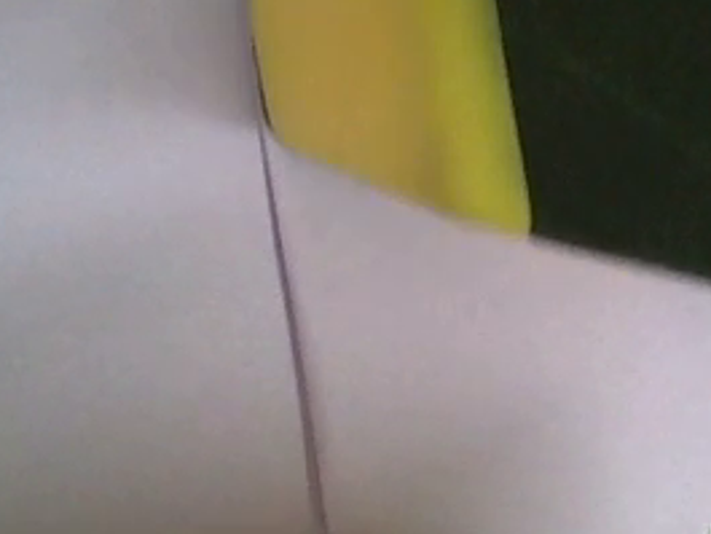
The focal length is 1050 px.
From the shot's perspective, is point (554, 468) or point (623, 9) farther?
point (554, 468)

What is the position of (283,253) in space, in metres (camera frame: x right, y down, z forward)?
(-0.006, -0.001, 0.091)

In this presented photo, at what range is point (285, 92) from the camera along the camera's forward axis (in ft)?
0.279

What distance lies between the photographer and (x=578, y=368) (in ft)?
0.323

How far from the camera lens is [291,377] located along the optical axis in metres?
0.091

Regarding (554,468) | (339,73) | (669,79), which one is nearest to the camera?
(669,79)

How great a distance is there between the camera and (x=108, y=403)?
8.7cm

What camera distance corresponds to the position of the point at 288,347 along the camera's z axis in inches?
3.57

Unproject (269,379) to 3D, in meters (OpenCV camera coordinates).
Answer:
(-0.007, 0.010, 0.090)

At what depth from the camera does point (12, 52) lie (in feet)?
0.286

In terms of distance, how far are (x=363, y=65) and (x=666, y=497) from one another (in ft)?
0.186

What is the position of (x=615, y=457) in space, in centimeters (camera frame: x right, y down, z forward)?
(2.5, 1.9, 9.9)

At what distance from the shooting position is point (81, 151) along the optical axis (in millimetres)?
88

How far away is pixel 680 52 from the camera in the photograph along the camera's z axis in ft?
0.160

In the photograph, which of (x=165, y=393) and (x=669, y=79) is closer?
(x=669, y=79)

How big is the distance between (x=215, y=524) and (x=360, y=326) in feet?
0.067

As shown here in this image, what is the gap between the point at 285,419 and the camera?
0.090 meters

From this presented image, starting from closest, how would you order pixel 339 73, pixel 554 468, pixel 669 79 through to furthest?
pixel 669 79
pixel 339 73
pixel 554 468

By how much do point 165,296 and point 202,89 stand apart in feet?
0.058

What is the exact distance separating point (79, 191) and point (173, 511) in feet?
0.088

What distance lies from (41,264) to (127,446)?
16 mm

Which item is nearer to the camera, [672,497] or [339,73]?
[339,73]
